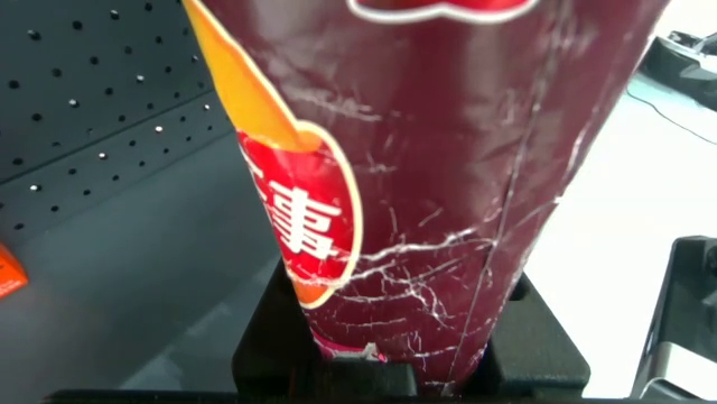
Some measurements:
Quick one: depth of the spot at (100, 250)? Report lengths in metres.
About 0.292 m
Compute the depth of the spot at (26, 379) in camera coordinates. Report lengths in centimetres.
About 23.0 cm
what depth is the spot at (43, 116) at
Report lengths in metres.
About 0.251 m
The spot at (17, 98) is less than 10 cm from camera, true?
No
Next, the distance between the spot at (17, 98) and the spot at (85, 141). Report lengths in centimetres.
About 5.3 cm
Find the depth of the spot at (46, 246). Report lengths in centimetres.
About 28.6 cm
